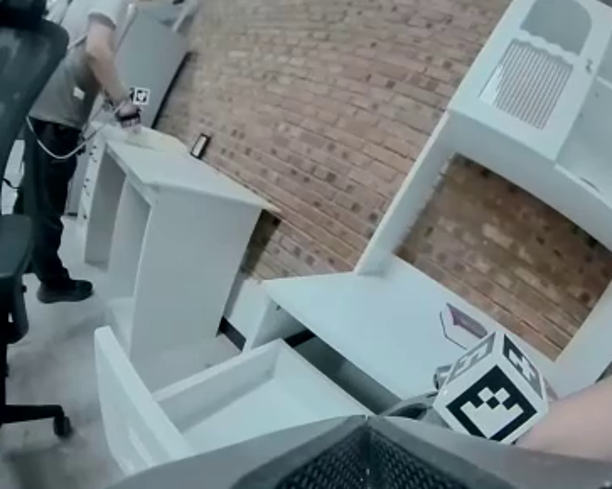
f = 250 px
(1) Find the difference in distance from the camera, pixel (194,228) versus the open drawer at pixel (228,395). (Unit: centimeters) Just the number.
Solution: 53.9
(2) Checking: how far is pixel (557,344) from my camera right now in centimeters? Just the number.
Solution: 57.0
(3) Can you tell how much farther the camera is from pixel (550,393) than from pixel (375,354) in centimeters? Just the number.
Solution: 5.2
(4) What is the distance between pixel (557,344) and the open drawer at pixel (228,395), measured point to point in centimeters? Just the number.
Solution: 103.1
